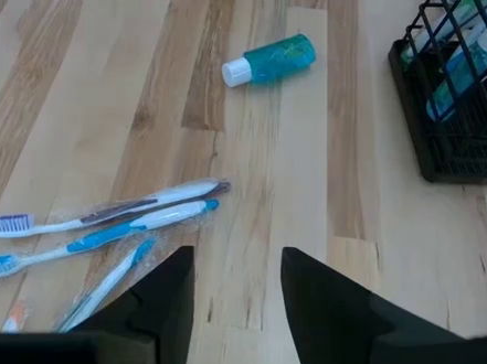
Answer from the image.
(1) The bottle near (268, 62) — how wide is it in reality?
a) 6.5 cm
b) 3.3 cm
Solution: b
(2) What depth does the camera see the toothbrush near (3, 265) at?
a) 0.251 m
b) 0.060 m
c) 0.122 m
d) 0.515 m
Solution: a
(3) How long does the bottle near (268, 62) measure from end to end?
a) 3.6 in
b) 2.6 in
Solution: a
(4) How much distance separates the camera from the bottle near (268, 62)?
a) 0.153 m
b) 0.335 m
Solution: b
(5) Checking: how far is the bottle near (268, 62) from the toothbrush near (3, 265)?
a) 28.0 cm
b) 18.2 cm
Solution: a
